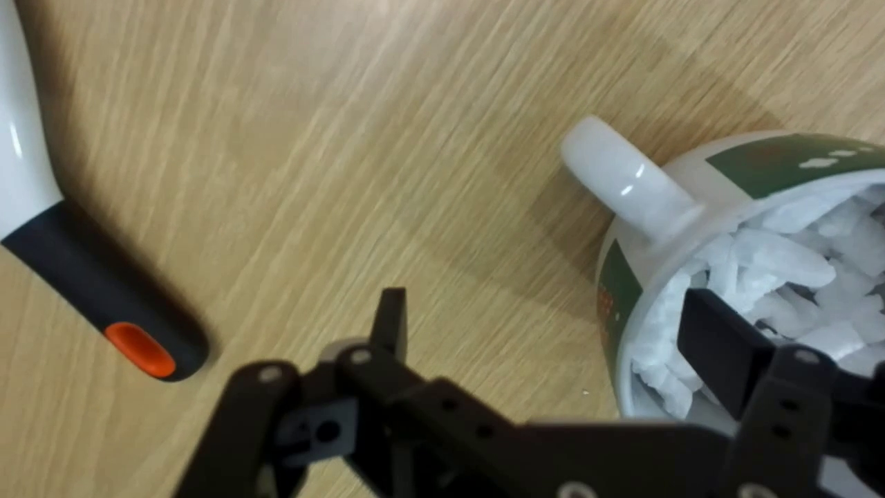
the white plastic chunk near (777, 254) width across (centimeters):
1.3
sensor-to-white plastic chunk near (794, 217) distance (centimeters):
16.4
